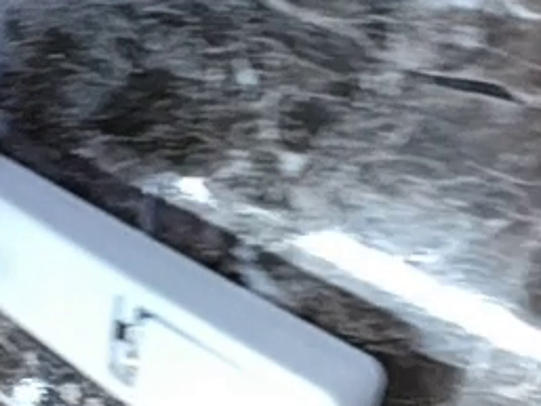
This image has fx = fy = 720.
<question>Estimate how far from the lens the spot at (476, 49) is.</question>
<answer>From the lens, the spot at (476, 49) is about 124 mm away.</answer>
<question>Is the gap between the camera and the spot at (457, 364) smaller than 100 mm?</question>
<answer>No.</answer>
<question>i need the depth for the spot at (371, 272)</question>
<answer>The estimated depth of the spot at (371, 272) from the camera is 147 mm.</answer>
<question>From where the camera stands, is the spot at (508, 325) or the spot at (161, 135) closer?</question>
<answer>Of the spot at (508, 325) and the spot at (161, 135), the camera is closer to the spot at (508, 325).</answer>
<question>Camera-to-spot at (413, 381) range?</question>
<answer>Looking through the camera, the spot at (413, 381) is about 146 mm away.</answer>
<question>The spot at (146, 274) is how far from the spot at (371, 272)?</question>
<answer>Straight-line distance, the spot at (371, 272) to the spot at (146, 274): 51 mm.</answer>
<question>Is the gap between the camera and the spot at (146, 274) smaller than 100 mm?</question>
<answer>No.</answer>
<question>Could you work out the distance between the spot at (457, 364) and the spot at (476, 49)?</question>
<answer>From the spot at (457, 364) to the spot at (476, 49) it is 62 mm.</answer>
